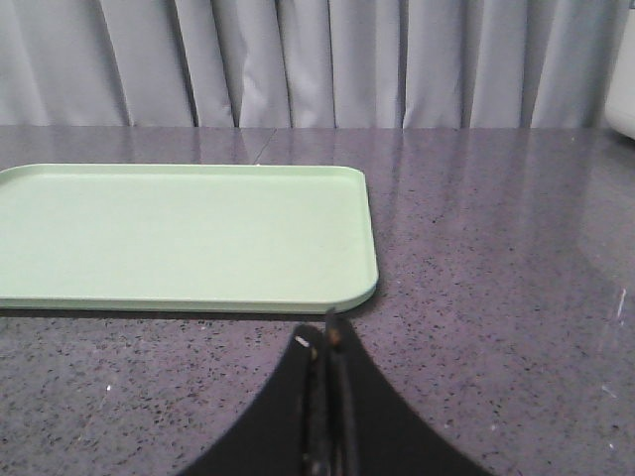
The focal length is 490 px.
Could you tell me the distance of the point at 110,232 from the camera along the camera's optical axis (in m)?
0.393

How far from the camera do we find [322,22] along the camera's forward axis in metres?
0.681

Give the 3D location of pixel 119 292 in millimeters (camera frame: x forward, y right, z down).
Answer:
(313, -124, 42)

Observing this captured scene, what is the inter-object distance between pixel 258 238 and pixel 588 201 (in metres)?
0.304

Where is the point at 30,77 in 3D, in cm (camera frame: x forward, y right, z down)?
(75.2, -43.3, -22.7)

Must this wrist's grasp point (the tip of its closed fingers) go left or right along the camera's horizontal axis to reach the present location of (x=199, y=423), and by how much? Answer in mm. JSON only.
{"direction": "left", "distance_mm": 53}

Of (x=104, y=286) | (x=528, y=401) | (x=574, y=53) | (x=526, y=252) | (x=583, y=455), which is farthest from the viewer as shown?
(x=574, y=53)

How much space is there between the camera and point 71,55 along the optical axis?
0.733m

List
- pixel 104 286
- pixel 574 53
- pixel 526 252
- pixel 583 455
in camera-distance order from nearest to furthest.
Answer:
pixel 583 455, pixel 104 286, pixel 526 252, pixel 574 53

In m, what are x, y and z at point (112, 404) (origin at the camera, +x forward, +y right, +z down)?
(0.229, -0.094, 0.083)

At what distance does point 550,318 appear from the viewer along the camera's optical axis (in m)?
0.285

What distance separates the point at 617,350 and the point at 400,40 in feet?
1.774

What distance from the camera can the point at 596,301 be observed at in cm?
30.1

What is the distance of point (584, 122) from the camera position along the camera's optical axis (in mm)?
718

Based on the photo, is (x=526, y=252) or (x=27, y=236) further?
(x=27, y=236)

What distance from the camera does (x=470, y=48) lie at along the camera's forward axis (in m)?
0.685

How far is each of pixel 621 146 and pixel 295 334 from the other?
26.23 inches

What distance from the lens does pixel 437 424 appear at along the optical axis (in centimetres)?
21.5

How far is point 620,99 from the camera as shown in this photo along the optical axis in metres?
0.605

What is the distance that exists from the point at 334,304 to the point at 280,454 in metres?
0.217

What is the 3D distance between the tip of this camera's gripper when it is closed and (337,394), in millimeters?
34

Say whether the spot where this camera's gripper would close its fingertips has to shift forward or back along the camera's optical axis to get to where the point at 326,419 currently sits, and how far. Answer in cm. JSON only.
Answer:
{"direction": "back", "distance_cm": 2.5}

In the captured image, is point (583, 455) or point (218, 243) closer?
point (583, 455)

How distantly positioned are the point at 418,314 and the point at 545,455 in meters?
0.104

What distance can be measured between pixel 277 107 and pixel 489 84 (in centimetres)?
31.1

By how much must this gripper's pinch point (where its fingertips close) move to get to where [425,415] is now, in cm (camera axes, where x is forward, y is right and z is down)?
(10.3, 4.7, 5.2)

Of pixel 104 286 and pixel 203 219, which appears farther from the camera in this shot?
pixel 203 219
